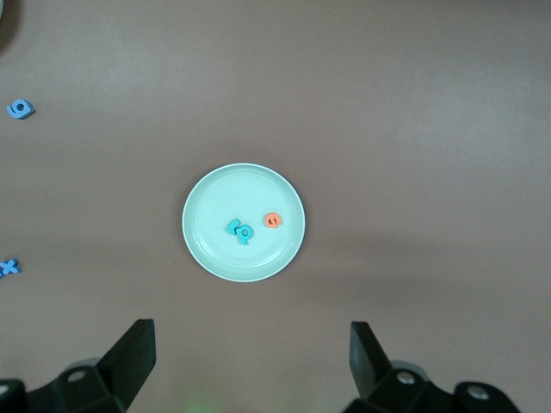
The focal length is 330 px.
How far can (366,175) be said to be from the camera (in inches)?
21.91

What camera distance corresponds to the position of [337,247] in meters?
0.578

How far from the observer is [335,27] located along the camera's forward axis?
51.0 centimetres

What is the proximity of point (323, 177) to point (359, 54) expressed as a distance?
200 mm

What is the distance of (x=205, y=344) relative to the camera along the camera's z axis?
0.605 meters

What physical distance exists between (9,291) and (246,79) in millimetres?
544

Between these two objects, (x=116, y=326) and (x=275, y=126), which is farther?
(x=116, y=326)

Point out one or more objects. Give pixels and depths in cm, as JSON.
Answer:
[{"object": "green plate", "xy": [213, 203], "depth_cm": 54.9}]

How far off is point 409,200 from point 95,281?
0.560 m

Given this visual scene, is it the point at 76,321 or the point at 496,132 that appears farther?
the point at 76,321

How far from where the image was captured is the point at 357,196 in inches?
22.14

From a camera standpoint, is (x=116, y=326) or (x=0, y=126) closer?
(x=0, y=126)

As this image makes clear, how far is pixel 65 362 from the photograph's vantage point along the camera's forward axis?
0.602 meters

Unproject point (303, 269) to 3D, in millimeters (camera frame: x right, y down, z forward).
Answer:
(45, 108, 583)

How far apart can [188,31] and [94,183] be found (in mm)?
285

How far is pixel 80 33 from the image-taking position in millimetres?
499

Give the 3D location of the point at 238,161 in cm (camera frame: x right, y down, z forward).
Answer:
(-6.5, -7.6, 54.4)

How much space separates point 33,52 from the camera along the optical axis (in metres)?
0.502
